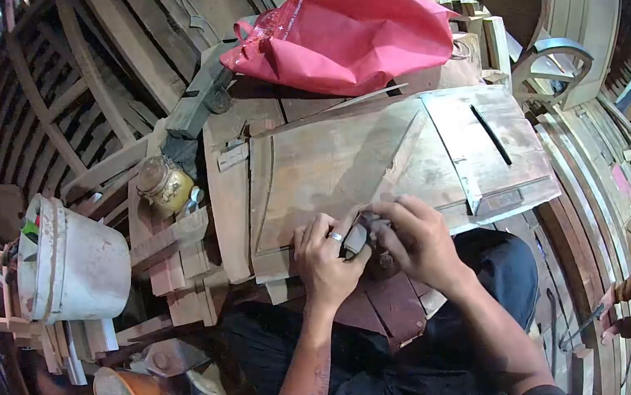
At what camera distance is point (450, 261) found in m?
0.266

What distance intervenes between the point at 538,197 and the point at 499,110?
18.7 cm

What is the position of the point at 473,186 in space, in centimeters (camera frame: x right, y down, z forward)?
(25.5, -2.4, 35.4)

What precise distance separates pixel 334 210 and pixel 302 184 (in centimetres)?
7.2

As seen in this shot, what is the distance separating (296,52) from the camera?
38.9 cm

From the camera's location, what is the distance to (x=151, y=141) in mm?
733

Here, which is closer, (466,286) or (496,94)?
(466,286)

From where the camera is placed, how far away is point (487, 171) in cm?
35.9

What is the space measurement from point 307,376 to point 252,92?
58.6 centimetres

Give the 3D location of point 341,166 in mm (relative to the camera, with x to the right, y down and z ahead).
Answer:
(42, -51, 413)

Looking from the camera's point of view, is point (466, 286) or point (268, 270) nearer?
point (466, 286)

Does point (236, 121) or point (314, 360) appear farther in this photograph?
point (236, 121)

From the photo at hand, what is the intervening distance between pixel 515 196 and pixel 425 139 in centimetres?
18.9

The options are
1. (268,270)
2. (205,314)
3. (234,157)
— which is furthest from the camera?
(205,314)

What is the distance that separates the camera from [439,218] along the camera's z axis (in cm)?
27.8

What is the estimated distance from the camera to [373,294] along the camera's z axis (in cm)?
95.6

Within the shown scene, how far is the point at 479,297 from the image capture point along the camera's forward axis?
0.844 feet

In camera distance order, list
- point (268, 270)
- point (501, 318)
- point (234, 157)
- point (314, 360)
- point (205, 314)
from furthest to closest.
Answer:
point (205, 314) → point (234, 157) → point (268, 270) → point (314, 360) → point (501, 318)

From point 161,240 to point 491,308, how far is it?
0.652 meters

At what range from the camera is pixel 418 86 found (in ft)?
1.553

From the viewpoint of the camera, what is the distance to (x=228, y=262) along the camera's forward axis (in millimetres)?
426

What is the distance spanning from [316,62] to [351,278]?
0.355 metres

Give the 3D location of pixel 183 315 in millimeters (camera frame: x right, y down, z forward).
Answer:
(-355, 301, 556)
